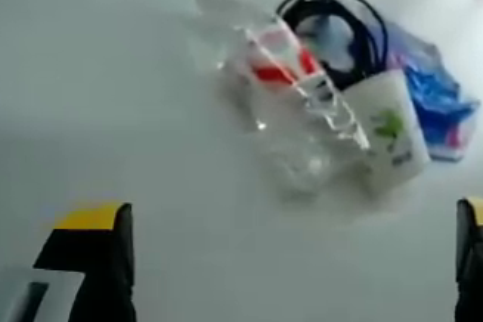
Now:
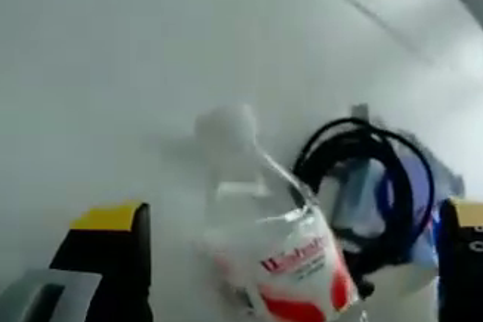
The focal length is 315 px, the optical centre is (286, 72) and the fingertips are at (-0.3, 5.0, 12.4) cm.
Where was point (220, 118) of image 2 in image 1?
out of view
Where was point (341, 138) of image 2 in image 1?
out of view
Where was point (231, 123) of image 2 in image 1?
out of view
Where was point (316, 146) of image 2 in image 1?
[285, 11]
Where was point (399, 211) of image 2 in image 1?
[359, 44]
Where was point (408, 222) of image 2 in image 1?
[369, 52]
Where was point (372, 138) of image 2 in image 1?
out of view
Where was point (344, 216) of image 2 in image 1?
[319, 57]
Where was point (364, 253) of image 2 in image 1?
[340, 81]
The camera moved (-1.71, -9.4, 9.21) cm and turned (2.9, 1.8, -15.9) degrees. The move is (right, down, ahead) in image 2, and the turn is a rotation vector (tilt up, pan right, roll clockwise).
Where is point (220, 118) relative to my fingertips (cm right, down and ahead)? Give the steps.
In image 1: out of view, so can't triangulate
Depth by eye ≈ 15.2 cm
Right of the camera = (x - centre x) × depth / focal length = (220 - 286) × 15.2 / 315 = -3.2 cm
Down from the camera = (y - centre y) × depth / focal length = (118 - 72) × 15.2 / 315 = 2.2 cm
From the fingertips = (right, down, depth) - fingertips = (-3.2, 2.2, 15.2) - (-0.3, 5.0, 12.4) = (-2.9, -2.8, 2.8) cm
Between the fingers? no
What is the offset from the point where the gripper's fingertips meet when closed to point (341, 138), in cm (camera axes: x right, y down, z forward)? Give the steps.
In image 1: out of view, so can't triangulate
Depth by eye ≈ 21.0 cm
Right of the camera ≈ 3.8 cm
Down from the camera ≈ 4.5 cm
From the fingertips = (right, down, depth) - fingertips = (3.8, 4.5, 21.0) - (-0.3, 5.0, 12.4) = (4.1, -0.5, 8.6) cm
Between the fingers? no
